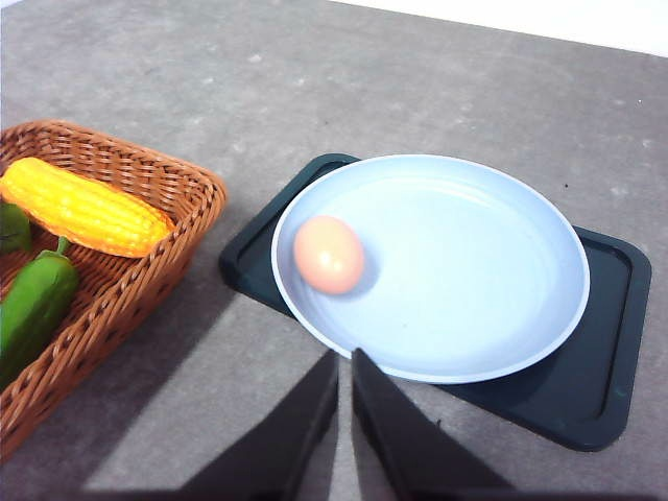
**How much distance separates the camera from point column 271, row 98?**
49.0 centimeters

**Between point column 328, row 335 and point column 271, row 98, what's the distance?**
31.1 centimeters

**Distance from camera: which is greater, point column 406, row 81 or point column 328, row 335?**
point column 406, row 81

**Which of point column 358, row 261 and point column 66, row 103 is at the front, depth-wise?**
point column 358, row 261

**What's the z-distance of point column 438, row 115 from the camera?**
46.4 centimeters

**If I'm looking through this camera, how far away is point column 372, row 209?**
35.5 centimeters

